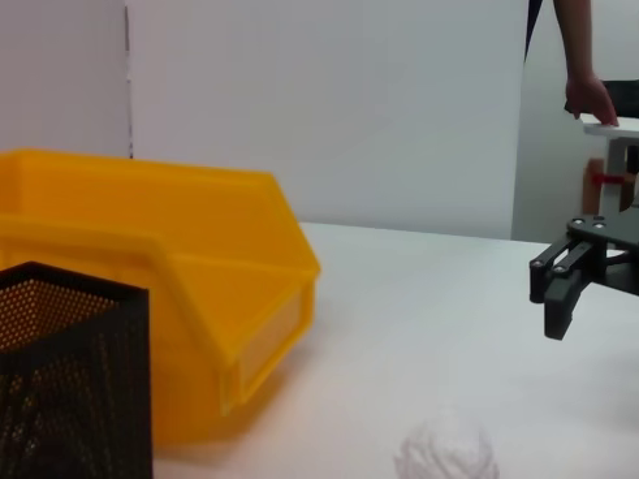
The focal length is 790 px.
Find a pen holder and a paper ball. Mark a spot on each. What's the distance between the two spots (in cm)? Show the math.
Pen holder: at (65, 376), depth ≈ 30.0 cm
Paper ball: at (443, 457), depth ≈ 41.9 cm
Offset across the image ≈ 16.4 cm
Depth offset = 41.9 - 30.0 = 11.9 cm
Straight-line distance = √(offset across the image² + depth offset²) = √(16.4² + 11.9²) = 20.3 cm
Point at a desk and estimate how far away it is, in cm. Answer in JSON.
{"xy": [625, 129], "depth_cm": 198.4}
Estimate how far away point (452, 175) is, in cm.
81.3
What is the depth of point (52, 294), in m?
0.361
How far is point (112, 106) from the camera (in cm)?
79.2
